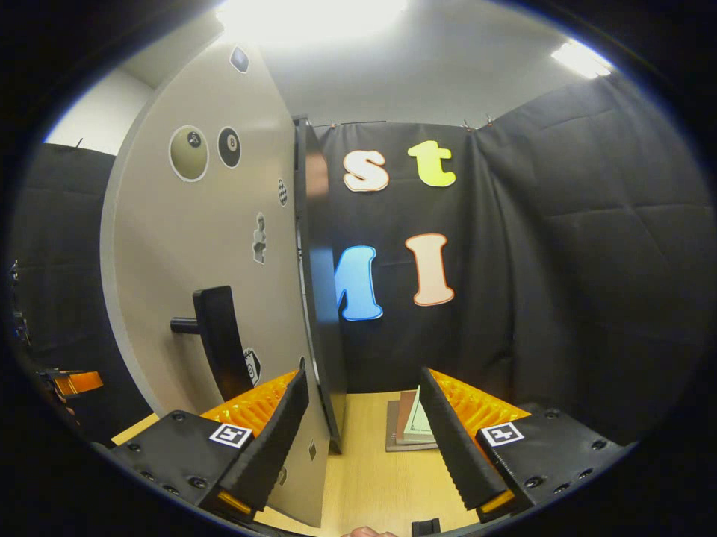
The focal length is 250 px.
Please determine how far apart pixel (414, 441) and pixel (457, 217) are. [inches] -> 37.7
Checking: how far is pixel (430, 319) from my camera right now? [inches] -> 35.7
Tell me how far into the scene pixel (534, 368) sits, measured from the camera. [inches] -> 25.2
Could you check if pixel (538, 331) is closer to the camera than 10 inches? Write 1 for yes and 0 for no. -> 0
Which would the camera see as farther away: pixel (532, 197) or pixel (414, 441)? -> pixel (532, 197)
I'd like the distance from the camera to pixel (488, 421). [inches] -> 2.9
